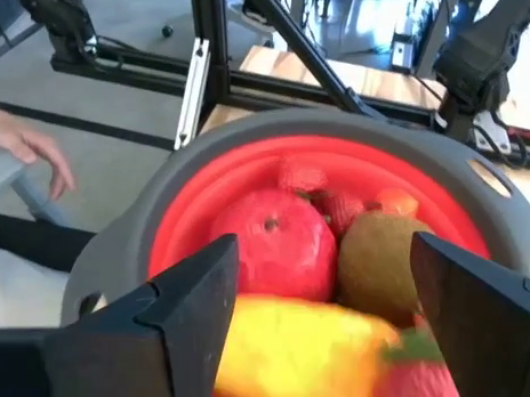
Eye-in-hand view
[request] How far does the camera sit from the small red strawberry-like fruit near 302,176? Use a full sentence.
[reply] The small red strawberry-like fruit near 302,176 sits 233 millimeters from the camera.
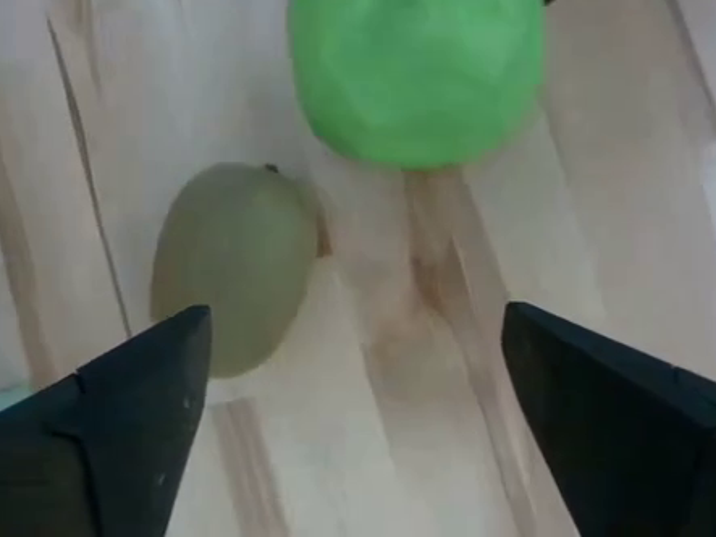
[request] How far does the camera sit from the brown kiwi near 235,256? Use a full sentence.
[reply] The brown kiwi near 235,256 sits 165 millimeters from the camera.
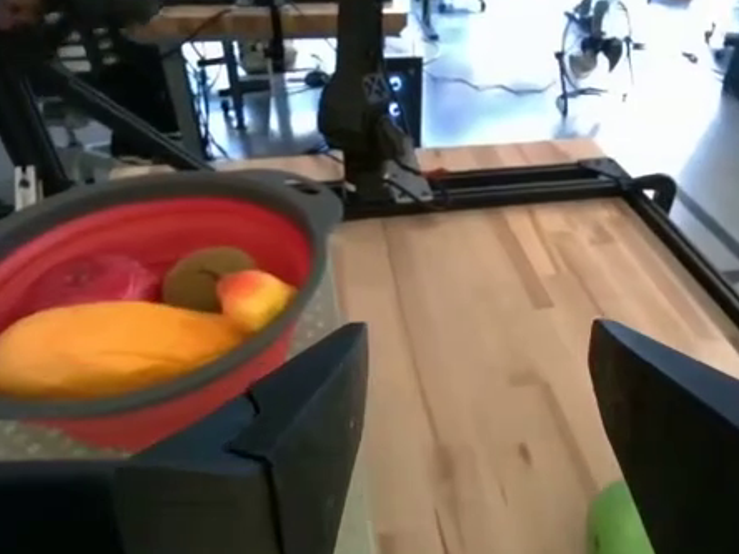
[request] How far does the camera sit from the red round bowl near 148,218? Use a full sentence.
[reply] The red round bowl near 148,218 sits 365 millimeters from the camera.
